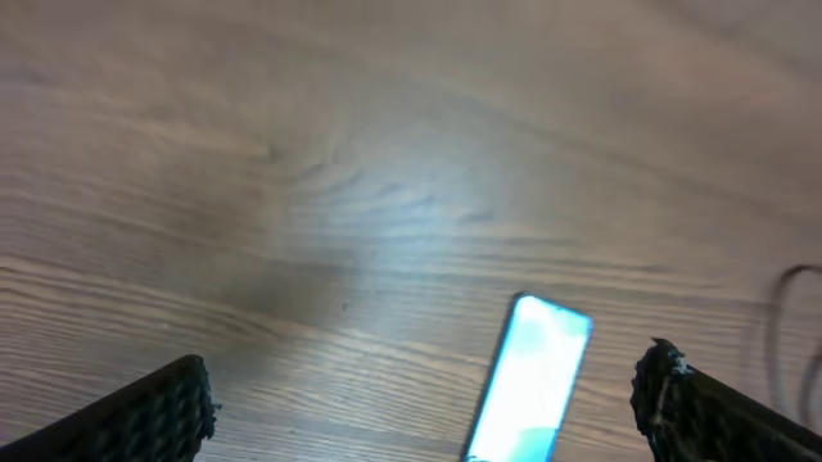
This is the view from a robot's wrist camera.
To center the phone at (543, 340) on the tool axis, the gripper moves 11.3 centimeters to the right and 16.8 centimeters down.
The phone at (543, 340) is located 29.1 centimeters from the end effector's fingertips.
